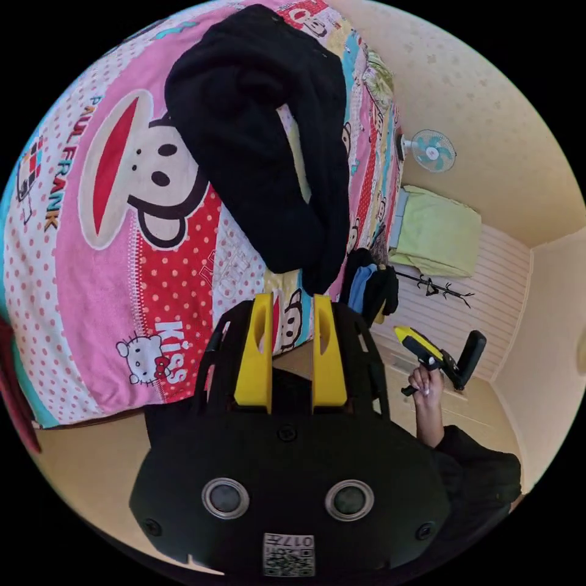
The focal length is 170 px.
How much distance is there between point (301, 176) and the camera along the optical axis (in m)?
0.285

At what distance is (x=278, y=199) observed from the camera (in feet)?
0.748

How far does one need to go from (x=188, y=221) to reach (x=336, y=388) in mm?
218

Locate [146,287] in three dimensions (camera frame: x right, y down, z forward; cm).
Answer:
(-16.7, -1.2, 14.9)

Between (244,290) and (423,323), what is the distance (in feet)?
8.626

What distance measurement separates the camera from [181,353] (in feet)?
0.660

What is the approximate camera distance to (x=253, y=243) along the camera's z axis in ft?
0.839

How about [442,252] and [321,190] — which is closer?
[321,190]

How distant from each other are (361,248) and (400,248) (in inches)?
62.13

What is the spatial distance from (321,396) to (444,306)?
266.3 centimetres

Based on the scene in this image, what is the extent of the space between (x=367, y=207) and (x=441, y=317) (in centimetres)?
222.0

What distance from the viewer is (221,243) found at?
214 millimetres

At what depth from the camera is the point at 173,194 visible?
142mm

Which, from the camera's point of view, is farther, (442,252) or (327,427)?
(442,252)

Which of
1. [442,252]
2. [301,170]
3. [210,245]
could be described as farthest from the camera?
[442,252]

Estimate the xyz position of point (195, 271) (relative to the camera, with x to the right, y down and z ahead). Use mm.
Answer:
(-126, -34, 195)

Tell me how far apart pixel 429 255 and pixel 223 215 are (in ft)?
7.266

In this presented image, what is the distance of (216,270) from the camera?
0.221 m

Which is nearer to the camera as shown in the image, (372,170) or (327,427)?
(327,427)

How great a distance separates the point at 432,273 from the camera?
1723mm

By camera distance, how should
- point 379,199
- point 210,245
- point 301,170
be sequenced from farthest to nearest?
point 379,199, point 301,170, point 210,245

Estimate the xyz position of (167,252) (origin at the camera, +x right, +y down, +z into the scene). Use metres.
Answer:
(-0.146, -0.053, 0.160)

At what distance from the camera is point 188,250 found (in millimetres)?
179
